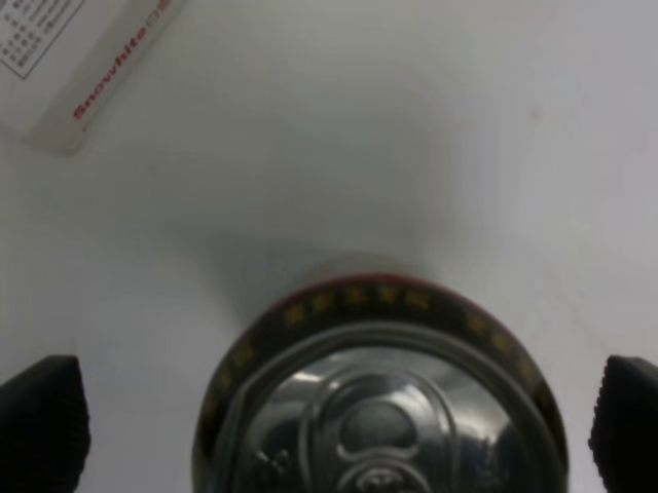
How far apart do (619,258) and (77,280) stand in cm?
17.7

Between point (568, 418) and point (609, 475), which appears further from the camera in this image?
point (568, 418)

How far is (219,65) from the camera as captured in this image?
0.666 feet

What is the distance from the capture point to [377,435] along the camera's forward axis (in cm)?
10.9

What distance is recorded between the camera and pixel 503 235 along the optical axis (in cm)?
20.2

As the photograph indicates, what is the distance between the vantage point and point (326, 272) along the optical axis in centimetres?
20.4

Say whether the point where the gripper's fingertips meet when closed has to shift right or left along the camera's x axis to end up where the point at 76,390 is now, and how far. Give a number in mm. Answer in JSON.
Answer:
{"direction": "left", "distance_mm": 52}

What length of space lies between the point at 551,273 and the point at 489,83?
65mm

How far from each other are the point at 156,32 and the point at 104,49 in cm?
2.2

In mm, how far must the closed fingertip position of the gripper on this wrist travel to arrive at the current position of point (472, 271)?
96

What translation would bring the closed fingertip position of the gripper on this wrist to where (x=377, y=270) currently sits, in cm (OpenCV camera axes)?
(1.2, -2.4, 8.4)

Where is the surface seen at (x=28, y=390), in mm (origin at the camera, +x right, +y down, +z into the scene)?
(-49, 23, 102)

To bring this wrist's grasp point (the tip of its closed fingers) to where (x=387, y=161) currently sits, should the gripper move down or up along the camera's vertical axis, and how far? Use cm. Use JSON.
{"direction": "up", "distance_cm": 6.0}

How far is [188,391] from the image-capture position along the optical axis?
0.675ft

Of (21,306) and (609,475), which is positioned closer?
(609,475)

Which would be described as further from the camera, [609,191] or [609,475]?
[609,191]

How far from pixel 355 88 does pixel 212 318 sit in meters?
0.089

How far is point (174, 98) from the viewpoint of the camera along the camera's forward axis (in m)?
0.204

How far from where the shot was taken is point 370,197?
20.3 cm

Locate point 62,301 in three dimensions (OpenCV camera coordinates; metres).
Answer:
(-0.087, 0.017, 0.206)

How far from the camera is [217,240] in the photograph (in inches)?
8.05

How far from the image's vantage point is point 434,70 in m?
0.201

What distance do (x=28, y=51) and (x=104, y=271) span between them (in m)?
0.070

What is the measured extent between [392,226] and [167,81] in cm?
8.7

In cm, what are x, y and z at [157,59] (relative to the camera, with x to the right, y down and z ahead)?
(-5.5, -6.2, 20.3)
